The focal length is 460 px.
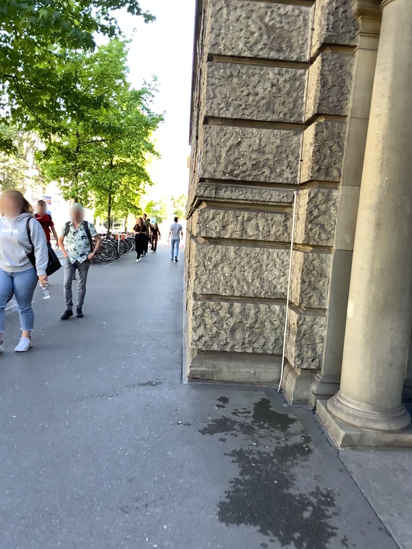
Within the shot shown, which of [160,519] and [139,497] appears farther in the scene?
[139,497]

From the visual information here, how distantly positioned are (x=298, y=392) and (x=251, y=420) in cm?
66

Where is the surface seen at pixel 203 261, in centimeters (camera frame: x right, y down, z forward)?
(-3, -10, 400)

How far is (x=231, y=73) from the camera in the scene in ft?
12.6

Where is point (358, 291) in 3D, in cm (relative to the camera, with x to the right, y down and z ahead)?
(105, 13, 317)

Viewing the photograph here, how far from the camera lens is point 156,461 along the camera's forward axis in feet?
8.93

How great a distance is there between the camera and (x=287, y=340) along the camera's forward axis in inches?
156

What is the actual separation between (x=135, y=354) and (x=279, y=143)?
254 cm

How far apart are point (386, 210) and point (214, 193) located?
4.90 ft

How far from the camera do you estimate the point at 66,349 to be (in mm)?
4773

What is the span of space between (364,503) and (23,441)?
6.65 ft

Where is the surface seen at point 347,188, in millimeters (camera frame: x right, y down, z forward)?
(1084, -649, 3520)

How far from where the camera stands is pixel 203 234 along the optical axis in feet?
13.0

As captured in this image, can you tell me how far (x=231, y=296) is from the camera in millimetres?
4074

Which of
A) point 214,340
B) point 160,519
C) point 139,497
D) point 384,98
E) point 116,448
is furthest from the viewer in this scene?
point 214,340

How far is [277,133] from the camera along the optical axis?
12.9 ft

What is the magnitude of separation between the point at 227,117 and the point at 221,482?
2825 mm

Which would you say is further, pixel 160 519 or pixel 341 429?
pixel 341 429

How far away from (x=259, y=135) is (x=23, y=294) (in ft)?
9.20

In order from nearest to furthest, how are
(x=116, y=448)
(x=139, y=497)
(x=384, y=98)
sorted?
(x=139, y=497), (x=116, y=448), (x=384, y=98)

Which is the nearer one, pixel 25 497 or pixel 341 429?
pixel 25 497

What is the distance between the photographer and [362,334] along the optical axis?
3.15 metres

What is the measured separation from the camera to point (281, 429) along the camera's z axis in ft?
10.7
